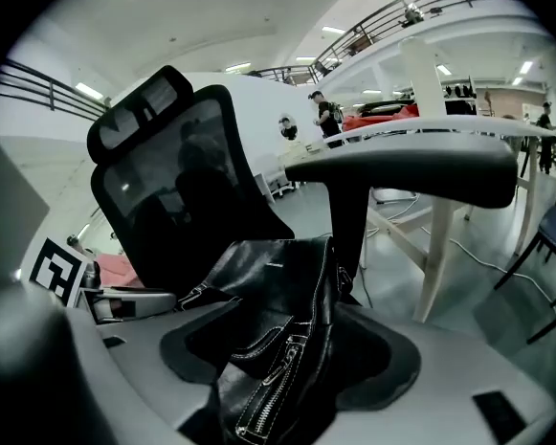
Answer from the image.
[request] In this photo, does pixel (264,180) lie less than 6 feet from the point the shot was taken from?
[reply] no
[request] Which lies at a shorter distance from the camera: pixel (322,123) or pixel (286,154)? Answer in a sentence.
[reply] Pixel (322,123) is in front.
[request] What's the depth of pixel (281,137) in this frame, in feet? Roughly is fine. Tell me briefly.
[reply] Estimated at 9 feet.
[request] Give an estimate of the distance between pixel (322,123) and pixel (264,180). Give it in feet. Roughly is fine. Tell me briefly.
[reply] 5 feet
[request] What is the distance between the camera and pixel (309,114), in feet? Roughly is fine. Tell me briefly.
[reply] Around 9 feet.
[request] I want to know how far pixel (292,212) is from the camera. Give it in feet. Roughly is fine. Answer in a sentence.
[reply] I'd estimate 6 feet.
